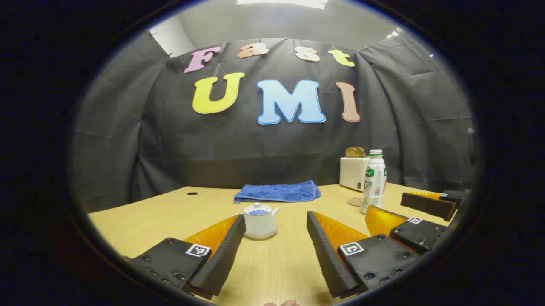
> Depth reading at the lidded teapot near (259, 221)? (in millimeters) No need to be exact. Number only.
256
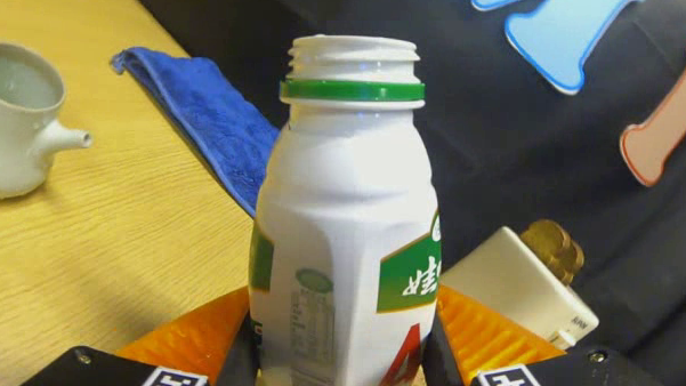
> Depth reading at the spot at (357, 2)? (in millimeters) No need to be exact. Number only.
438
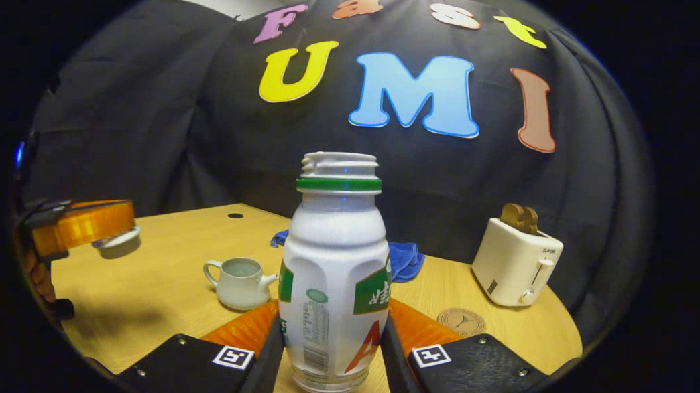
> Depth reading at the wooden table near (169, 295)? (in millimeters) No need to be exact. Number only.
207
